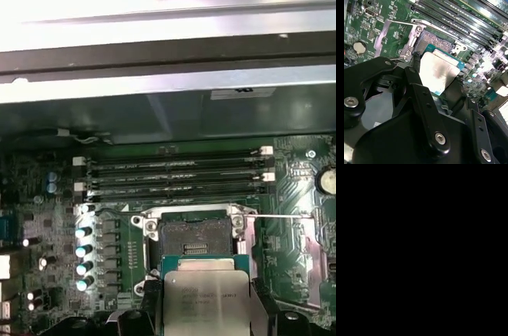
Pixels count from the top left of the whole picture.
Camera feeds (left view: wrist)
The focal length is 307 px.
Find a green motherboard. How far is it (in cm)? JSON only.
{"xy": [35, 224], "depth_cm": 25.3}
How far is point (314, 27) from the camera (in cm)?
27.8
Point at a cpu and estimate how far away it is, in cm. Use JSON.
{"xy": [205, 301], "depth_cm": 15.1}
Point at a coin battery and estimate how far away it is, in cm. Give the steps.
Location: (329, 181)
Edges: (331, 167), (331, 194)
Apparent size = 194 − 167 = 27 px
Real size ≈ 2.2 cm
Depth = focal length × real size ÷ apparent size = 307 × 2.2 ÷ 27 = 25.0 cm
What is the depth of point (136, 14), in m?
0.284
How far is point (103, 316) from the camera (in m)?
0.242
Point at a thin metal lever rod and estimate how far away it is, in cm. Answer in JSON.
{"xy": [268, 216], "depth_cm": 24.7}
